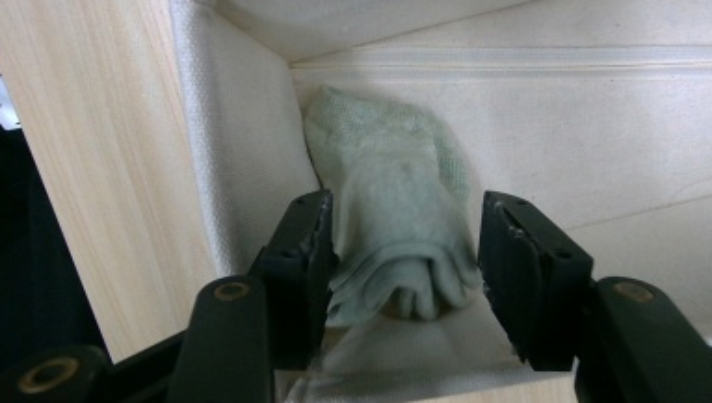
In this picture, how far from the camera is the spot at (108, 104) (centimeters)? Number only.
19
Is the spot at (212, 309) in excess of 4.5 cm from the lens?
Yes
Is the spot at (289, 19) farther from the camera than the spot at (677, 69), or is it the other way around?
spot at (677, 69)
How far away does the spot at (452, 162) sit from the point where this was shot (centimeters)? Number only.
17
